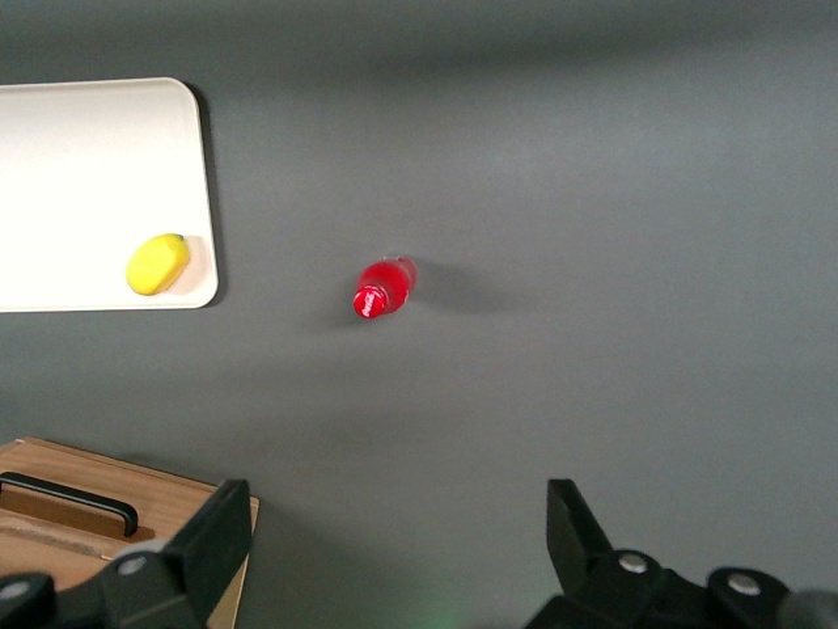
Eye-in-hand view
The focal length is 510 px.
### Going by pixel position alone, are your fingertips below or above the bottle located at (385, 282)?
below

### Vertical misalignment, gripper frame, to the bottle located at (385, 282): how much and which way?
4.4 cm up

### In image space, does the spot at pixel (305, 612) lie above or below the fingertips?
below

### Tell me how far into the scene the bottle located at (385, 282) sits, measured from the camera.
45.7 cm

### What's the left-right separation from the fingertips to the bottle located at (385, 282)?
2.8 cm left

